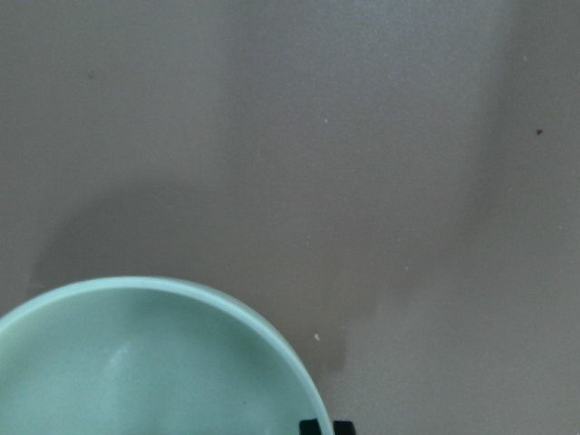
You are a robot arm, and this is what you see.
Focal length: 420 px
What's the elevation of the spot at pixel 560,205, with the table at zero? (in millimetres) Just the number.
0

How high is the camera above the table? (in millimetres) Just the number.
176

